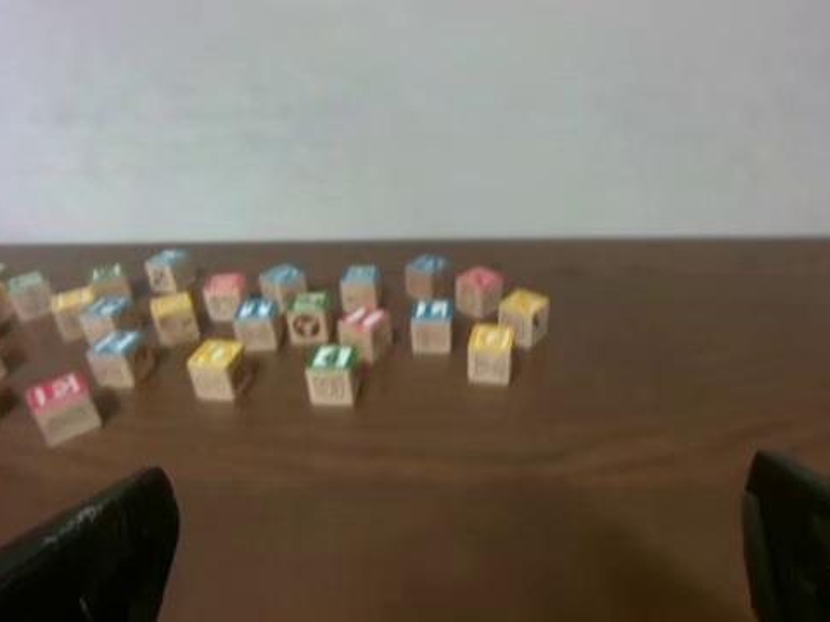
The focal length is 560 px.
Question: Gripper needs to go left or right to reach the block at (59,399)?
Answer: left

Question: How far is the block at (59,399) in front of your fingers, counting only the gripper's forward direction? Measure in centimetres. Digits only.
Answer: 21.7

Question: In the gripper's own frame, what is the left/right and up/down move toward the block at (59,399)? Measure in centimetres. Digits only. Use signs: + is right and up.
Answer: (-24.3, -12.4)

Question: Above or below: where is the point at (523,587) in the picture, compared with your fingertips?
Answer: below

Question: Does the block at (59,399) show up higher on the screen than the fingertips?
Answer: yes

